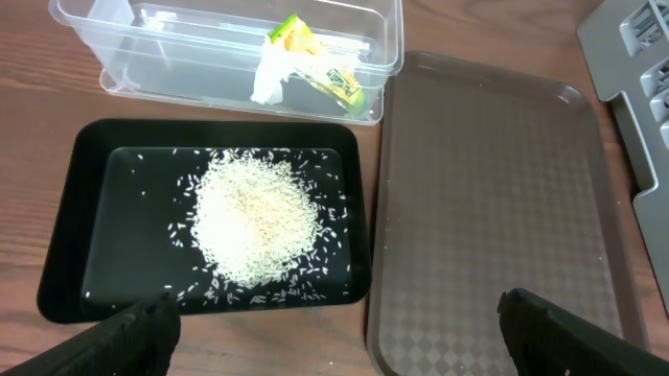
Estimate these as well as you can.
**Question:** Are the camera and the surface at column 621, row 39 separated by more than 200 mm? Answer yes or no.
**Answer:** yes

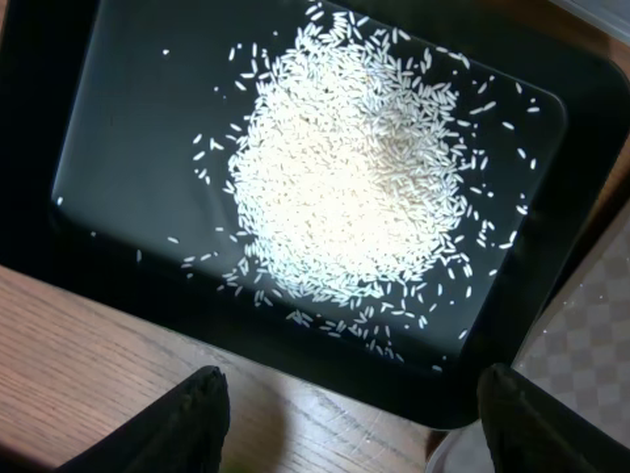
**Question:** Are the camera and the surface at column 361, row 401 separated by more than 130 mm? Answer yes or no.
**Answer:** yes

